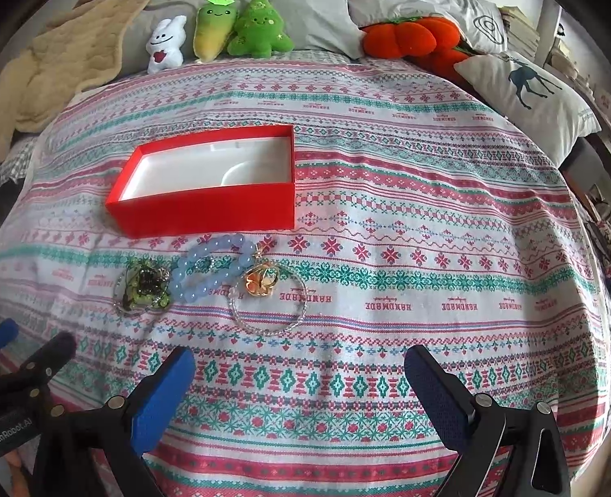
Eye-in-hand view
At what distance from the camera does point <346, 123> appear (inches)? 13.4 in
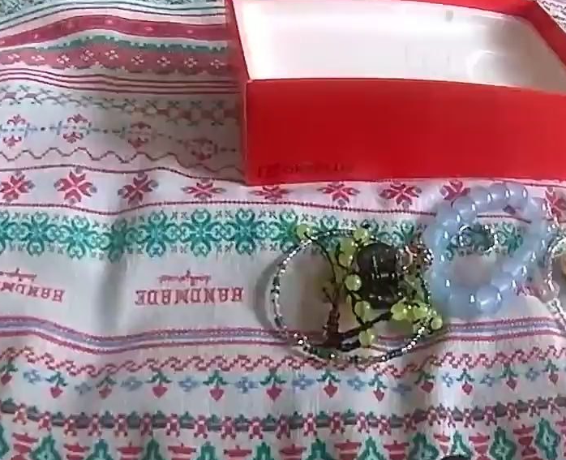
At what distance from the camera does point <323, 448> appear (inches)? 5.8 in
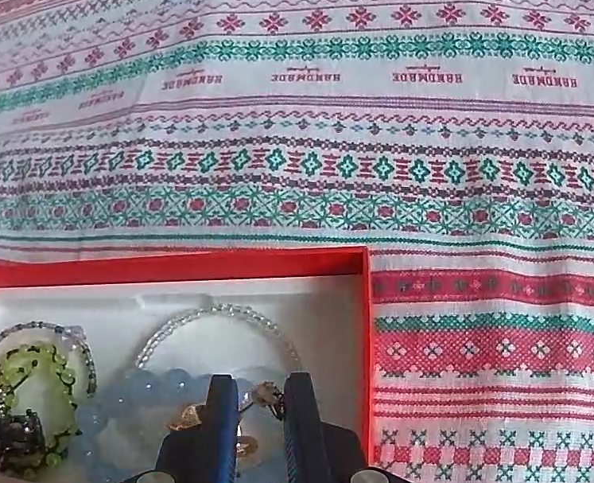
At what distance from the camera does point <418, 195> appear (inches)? 8.9 in
